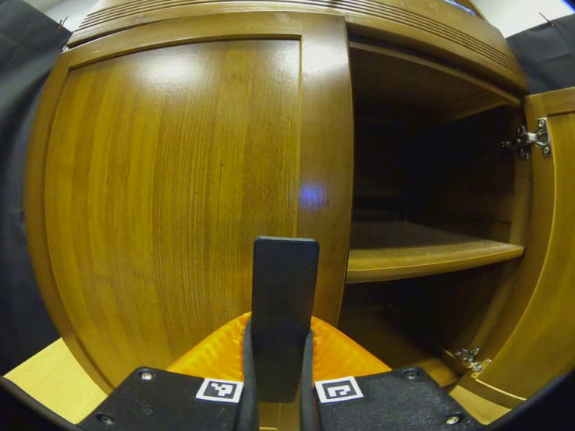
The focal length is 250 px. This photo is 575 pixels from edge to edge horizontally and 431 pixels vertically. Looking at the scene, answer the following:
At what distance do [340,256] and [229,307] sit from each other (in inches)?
3.44

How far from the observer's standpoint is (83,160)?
5.47 inches

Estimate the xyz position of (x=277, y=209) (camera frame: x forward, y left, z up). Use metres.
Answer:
(0.156, 0.006, 0.004)

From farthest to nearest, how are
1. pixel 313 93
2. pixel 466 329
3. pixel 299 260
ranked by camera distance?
pixel 466 329 → pixel 313 93 → pixel 299 260

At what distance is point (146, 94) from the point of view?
0.14 metres

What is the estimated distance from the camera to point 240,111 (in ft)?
0.48

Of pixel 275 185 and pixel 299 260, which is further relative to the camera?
pixel 275 185

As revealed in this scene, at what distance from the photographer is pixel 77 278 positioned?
0.15 m

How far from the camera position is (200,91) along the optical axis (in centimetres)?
14.1

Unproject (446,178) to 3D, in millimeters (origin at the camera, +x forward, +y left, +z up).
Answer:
(399, -302, 73)

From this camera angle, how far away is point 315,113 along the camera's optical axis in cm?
14.2

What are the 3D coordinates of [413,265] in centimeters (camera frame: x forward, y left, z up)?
(19.8, -11.2, -5.2)

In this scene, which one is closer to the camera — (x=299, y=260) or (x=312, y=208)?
(x=299, y=260)

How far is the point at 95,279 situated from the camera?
0.15 m

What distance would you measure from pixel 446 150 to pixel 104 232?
0.52 metres

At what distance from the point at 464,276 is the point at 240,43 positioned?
0.47 m

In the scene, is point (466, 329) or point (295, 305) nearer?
point (295, 305)

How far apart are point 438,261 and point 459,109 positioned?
0.891 ft

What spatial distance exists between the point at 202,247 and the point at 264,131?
95 millimetres

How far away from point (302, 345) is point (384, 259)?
0.13 metres

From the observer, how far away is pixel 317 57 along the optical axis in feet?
0.45

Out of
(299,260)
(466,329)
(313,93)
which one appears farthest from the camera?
(466,329)

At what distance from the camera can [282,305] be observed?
0.11m
